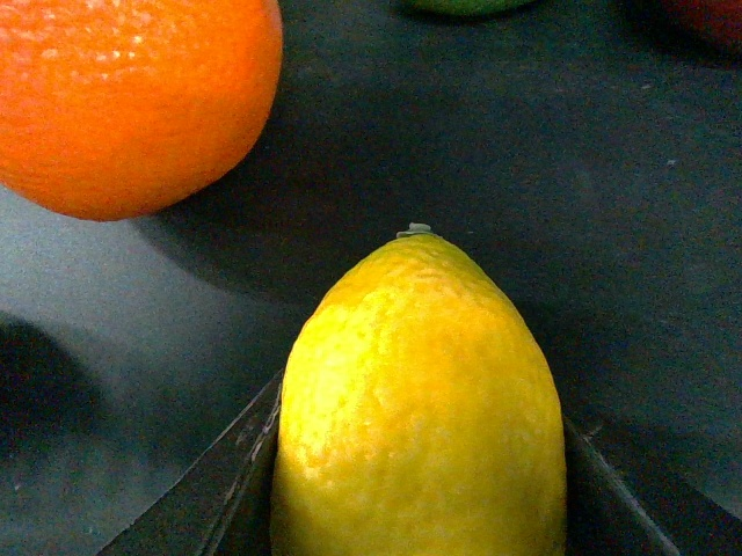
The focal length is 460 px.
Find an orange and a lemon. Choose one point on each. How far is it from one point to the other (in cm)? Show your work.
Orange: pixel (129, 93), depth ~ 8.7 cm
Lemon: pixel (417, 405), depth ~ 6.5 cm
Offset across the image ~ 7.5 cm
Depth offset = 8.7 - 6.5 = 2.2 cm
Straight-line distance = sqrt(offset across the image**2 + depth offset**2) = sqrt(7.5**2 + 2.2**2) = 7.8 cm
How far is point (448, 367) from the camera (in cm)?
6.8
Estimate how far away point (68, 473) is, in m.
0.12
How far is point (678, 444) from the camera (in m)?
0.11
